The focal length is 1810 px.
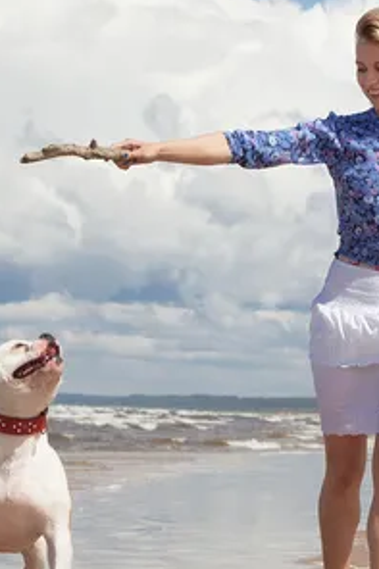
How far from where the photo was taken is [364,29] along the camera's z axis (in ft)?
20.7

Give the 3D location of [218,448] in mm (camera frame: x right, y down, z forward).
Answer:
(539, 3071, 33679)

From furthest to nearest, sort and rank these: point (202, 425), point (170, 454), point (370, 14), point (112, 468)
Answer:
point (202, 425), point (170, 454), point (112, 468), point (370, 14)

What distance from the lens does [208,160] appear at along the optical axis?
6231mm

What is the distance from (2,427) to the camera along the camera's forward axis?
6682 millimetres

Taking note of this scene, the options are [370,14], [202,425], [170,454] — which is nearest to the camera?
[370,14]

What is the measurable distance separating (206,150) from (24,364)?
110cm

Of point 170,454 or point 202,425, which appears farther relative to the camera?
point 202,425

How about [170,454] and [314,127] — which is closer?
[314,127]

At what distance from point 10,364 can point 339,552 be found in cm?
140

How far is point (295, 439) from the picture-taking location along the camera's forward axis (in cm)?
4007

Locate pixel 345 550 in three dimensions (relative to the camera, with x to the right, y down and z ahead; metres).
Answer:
(0.57, 0.98, 6.62)

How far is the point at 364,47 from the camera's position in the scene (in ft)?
20.7

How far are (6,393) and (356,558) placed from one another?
15.3ft

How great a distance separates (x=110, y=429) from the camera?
42465 millimetres

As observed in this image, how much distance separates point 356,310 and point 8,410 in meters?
1.37

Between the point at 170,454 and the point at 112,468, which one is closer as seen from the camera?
the point at 112,468

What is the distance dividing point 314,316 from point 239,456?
2268cm

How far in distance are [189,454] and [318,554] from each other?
19.3m

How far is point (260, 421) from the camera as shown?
2213 inches

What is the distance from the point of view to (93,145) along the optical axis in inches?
227

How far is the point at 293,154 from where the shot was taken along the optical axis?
6.38 meters

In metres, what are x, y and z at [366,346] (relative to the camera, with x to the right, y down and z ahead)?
(0.62, 0.22, 6.30)
